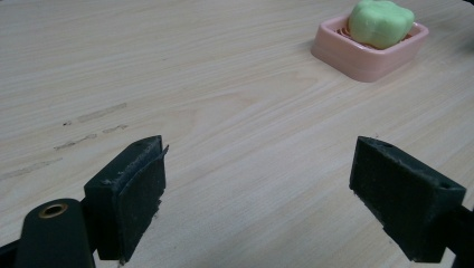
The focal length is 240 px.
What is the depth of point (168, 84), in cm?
23.8
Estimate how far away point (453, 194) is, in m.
0.061
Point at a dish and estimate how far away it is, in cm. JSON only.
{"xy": [340, 53], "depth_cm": 26.3}
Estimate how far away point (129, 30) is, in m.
0.304
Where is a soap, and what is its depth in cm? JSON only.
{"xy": [381, 22], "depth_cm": 25.6}
